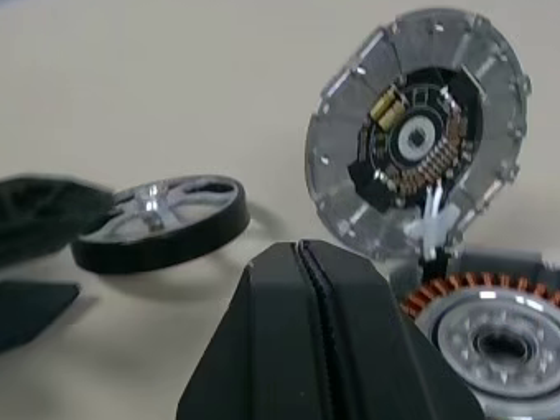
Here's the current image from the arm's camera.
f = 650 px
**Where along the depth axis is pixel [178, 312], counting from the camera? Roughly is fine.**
275 millimeters.

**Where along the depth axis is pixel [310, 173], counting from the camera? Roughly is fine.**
217 millimeters.

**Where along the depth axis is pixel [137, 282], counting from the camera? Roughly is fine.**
291 millimeters.

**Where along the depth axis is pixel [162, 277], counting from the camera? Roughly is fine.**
292 millimeters.

